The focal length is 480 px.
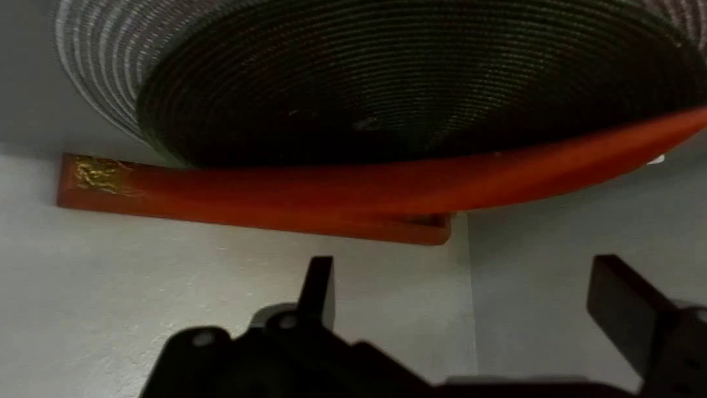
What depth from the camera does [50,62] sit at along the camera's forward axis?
10.38 inches

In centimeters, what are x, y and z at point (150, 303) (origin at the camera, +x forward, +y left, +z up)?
(44.9, 18.7, -9.7)

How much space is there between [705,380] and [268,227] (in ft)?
1.50

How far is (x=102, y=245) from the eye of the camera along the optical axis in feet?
1.44

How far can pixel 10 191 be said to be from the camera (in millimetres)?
414

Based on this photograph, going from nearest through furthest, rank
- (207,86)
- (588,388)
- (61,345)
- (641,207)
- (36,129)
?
(588,388) → (207,86) → (36,129) → (61,345) → (641,207)

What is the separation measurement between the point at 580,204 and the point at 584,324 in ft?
0.43

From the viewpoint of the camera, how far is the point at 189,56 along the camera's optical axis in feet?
0.79

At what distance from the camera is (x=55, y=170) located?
17.07 inches

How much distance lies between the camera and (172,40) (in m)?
0.23

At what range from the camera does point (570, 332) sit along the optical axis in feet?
1.71

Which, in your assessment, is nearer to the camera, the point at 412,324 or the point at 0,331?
the point at 0,331

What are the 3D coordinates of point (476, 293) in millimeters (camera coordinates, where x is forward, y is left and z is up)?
(645, -169, -130)

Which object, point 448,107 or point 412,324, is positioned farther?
point 412,324

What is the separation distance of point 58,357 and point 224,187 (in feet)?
0.67

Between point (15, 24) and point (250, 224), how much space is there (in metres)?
0.29

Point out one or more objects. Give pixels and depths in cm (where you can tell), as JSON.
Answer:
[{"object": "dark round mat", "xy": [379, 73], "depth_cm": 25.7}, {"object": "wider grey mat", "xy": [98, 73], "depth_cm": 26.0}, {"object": "long red tray", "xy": [249, 217]}]

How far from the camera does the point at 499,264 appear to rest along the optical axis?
2.013 ft
